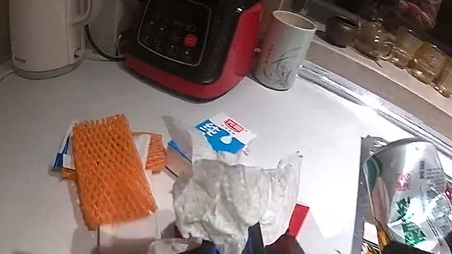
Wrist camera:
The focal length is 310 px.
Suppose someone rolled the red-and-black blender directly at the patterned ceramic cup. Would it head toward the left or right of the photo?
Right

To move the white kettle toward the frame edge it is already nearest, should the wrist yaw right or left?
Right

Would the white kettle survive a crop that discards the right half of the image?
Yes

If the patterned ceramic cup started tipping sideways toward the red-and-black blender, which side of the patterned ceramic cup, right or left as the camera sees it, would need a brace?
Left

